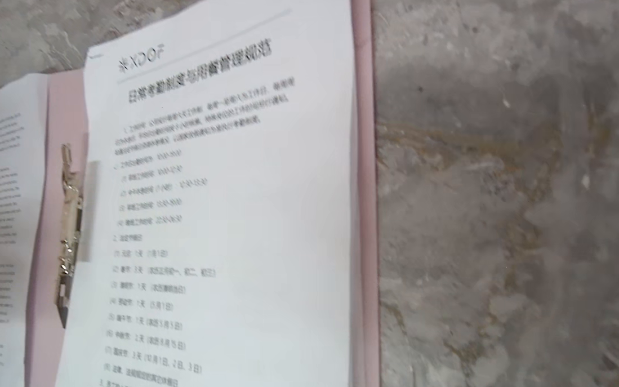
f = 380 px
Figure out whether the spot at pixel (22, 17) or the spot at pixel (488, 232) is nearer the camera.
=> Of the spot at pixel (488, 232) and the spot at pixel (22, 17), the shallower in depth is the spot at pixel (488, 232).
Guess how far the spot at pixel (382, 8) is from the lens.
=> The camera depth at the spot at pixel (382, 8) is 195 mm.
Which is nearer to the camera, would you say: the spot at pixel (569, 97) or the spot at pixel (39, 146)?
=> Out of the spot at pixel (569, 97) and the spot at pixel (39, 146), closest to the camera is the spot at pixel (569, 97).
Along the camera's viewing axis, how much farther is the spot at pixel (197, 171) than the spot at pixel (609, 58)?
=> The spot at pixel (197, 171) is more remote from the camera than the spot at pixel (609, 58) by 63 mm.
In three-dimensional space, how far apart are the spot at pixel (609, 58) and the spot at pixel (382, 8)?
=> The straight-line distance between the spot at pixel (609, 58) and the spot at pixel (382, 8) is 88 mm.
